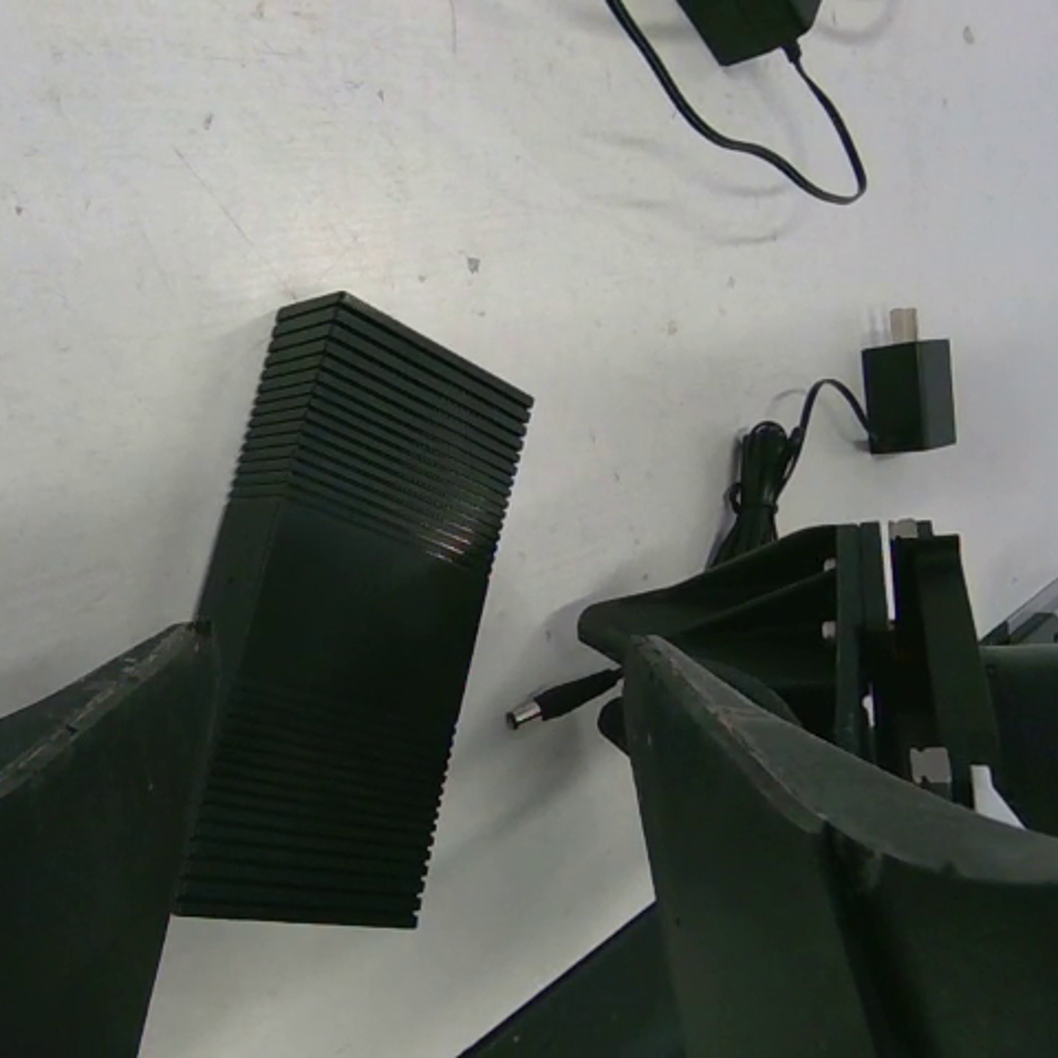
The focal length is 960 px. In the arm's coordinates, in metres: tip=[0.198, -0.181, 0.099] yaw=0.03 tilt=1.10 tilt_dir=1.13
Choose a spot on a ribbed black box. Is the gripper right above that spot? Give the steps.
Ribbed black box: pixel (386, 428)
Where the gripper would land: (165, 623)
Offset right in the picture ≈ 0.040 m
Offset up in the picture ≈ 0.046 m
Picture right, in the arm's axes = (cos(yaw), sin(yaw)) = (cos(0.03), sin(0.03)) = (1.000, 0.030)
Picture up, in the arm's axes = (-sin(yaw), cos(yaw)) = (-0.030, 1.000)
Move = offset right × picture right + offset up × picture up = 0.040 × (1.000, 0.030) + 0.046 × (-0.030, 1.000) = (0.039, 0.047) m
New position = tip + move = (0.198, -0.181) + (0.039, 0.047) = (0.237, -0.134) m
Length of the move = √(0.039² + 0.047²) = 0.061 m
Lined up (within 0.02 m)? 0.061 ≥ 0.02, so no
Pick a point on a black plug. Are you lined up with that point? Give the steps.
Black plug: pixel (904, 364)
Where the gripper would land: (165, 623)
Offset right in the picture ≈ 0.327 m
Offset up in the picture ≈ 0.104 m
Picture right, in the arm's axes = (cos(yaw), sin(yaw)) = (cos(0.03), sin(0.03)) = (1.000, 0.030)
Picture up, in the arm's axes = (-sin(yaw), cos(yaw)) = (-0.030, 1.000)
Move = offset right × picture right + offset up × picture up = 0.327 × (1.000, 0.030) + 0.104 × (-0.030, 1.000) = (0.324, 0.114) m
New position = tip + move = (0.198, -0.181) + (0.324, 0.114) = (0.522, -0.067) m
Length of the move = √(0.324² + 0.114²) = 0.343 m
Lined up (within 0.02 m)? 0.343 ≥ 0.02, so no
